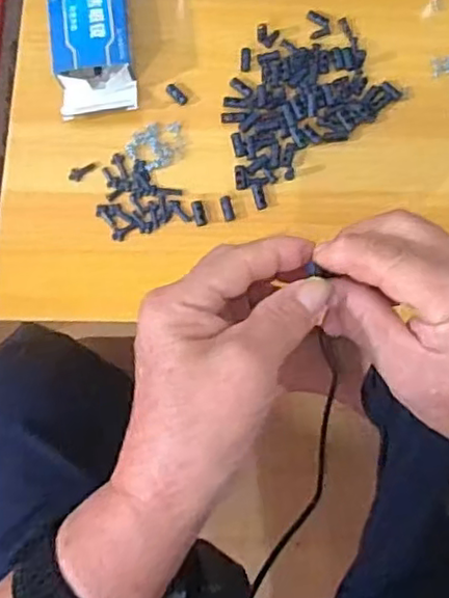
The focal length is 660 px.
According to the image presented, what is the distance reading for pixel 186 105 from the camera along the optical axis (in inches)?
19.25

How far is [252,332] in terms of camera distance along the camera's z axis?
0.941 ft

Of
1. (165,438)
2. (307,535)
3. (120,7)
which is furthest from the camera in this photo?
(307,535)

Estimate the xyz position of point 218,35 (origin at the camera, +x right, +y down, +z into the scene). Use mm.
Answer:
(-5, -205, 491)

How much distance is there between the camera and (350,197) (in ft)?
1.58

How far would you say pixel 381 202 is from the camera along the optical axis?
0.48 meters

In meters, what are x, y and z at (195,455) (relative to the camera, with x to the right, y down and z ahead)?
(-0.011, 0.061, 0.275)

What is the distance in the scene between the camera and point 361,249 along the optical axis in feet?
0.97

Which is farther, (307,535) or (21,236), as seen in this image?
(307,535)

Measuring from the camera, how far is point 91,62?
464 millimetres

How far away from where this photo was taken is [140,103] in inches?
19.35

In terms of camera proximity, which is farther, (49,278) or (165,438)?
(49,278)

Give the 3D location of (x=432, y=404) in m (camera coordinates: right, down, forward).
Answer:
(0.093, 0.046, 0.297)

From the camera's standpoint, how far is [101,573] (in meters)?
0.27

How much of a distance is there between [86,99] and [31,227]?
103 mm

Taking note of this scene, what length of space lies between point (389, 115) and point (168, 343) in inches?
11.44

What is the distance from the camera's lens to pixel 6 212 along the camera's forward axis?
0.48m

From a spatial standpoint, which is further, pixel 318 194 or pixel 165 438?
pixel 318 194

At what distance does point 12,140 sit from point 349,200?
0.26m

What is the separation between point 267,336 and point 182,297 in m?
0.04

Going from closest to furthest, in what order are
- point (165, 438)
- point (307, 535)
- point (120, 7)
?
point (165, 438) → point (120, 7) → point (307, 535)

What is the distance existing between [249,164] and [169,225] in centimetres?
7.4

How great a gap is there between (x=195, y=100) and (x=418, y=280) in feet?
0.91
